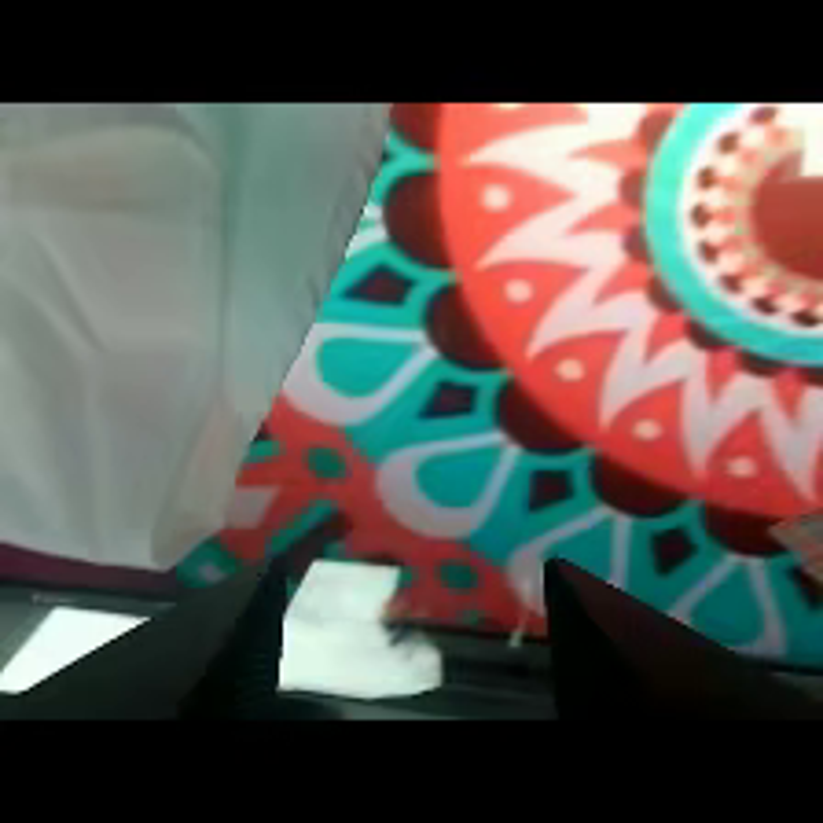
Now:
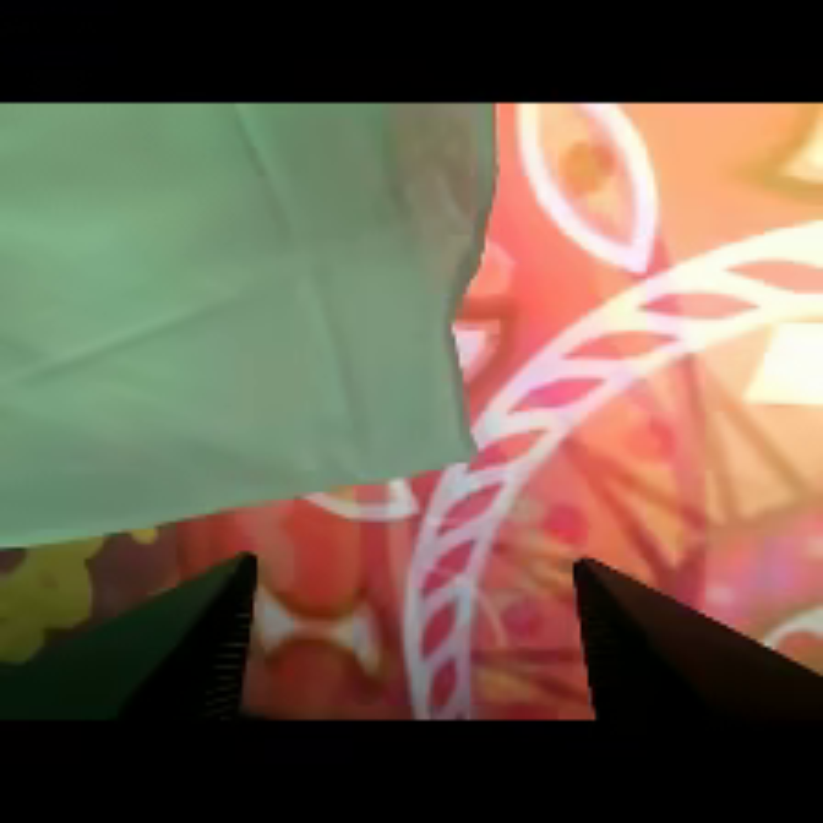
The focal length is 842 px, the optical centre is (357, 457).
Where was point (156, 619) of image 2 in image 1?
on the gripper
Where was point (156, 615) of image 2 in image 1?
on the gripper
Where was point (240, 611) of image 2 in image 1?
on the gripper
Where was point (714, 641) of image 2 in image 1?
on the gripper
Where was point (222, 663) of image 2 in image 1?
on the gripper
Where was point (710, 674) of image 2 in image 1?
on the gripper
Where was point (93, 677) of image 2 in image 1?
on the gripper
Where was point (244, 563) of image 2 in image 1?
on the gripper
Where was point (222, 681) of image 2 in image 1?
on the gripper
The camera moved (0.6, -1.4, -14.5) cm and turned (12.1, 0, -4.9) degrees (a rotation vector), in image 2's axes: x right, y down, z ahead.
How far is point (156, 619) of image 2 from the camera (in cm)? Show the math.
In image 1: it moves with the camera, so can't triangulate
Depth: about 12.9 cm
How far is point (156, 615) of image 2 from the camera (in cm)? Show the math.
In image 1: it moves with the camera, so can't triangulate
Depth: about 13.1 cm
